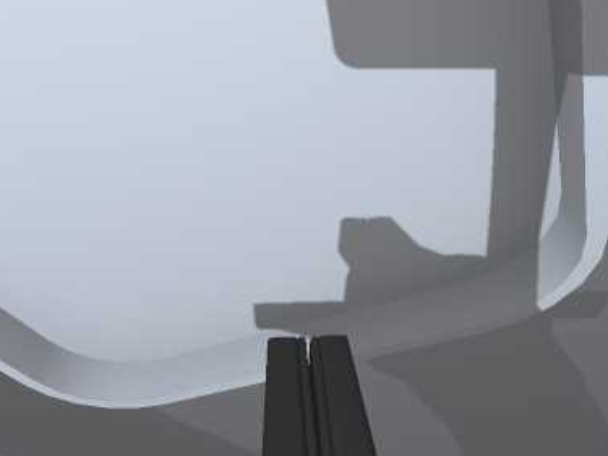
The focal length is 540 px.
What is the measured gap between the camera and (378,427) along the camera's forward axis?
374 millimetres

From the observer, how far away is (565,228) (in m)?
0.213

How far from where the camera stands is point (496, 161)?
0.196 meters

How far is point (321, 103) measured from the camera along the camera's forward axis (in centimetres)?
17.3

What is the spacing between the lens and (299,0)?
148 mm

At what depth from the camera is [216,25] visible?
0.151 m

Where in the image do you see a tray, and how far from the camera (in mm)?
(125, 81), 162 mm
